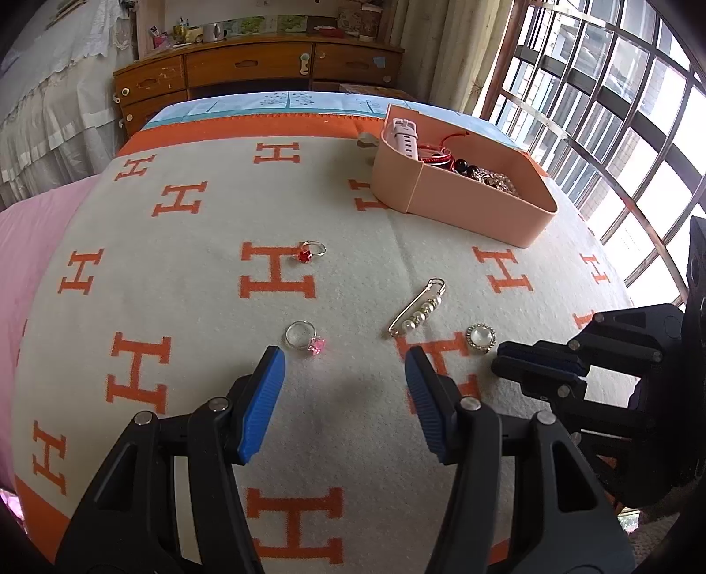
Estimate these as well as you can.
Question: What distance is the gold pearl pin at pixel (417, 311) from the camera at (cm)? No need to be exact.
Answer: Somewhere near 16 cm.

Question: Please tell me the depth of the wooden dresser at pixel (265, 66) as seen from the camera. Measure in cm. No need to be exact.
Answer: I'd estimate 75 cm.

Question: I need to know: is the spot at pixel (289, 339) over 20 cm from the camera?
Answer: no

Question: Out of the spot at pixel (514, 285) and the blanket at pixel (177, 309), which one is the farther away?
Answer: The spot at pixel (514, 285) lies farther out.

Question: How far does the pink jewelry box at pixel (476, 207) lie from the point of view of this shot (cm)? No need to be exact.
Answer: About 19 cm from the camera.

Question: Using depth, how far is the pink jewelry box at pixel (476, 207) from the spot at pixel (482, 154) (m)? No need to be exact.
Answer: Somewhere around 0.13 m.

